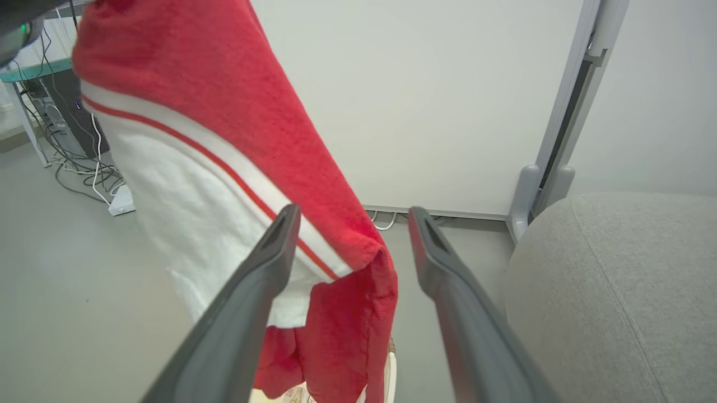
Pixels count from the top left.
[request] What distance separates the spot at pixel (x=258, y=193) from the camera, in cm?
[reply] ~12.1 cm
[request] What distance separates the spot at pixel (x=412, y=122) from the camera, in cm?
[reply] ~66.3 cm
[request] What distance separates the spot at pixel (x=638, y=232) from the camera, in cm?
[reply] ~30.4 cm
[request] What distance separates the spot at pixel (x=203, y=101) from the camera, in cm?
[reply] ~10.8 cm
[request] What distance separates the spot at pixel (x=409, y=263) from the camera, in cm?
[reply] ~74.2 cm
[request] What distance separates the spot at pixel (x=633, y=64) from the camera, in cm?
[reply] ~49.9 cm
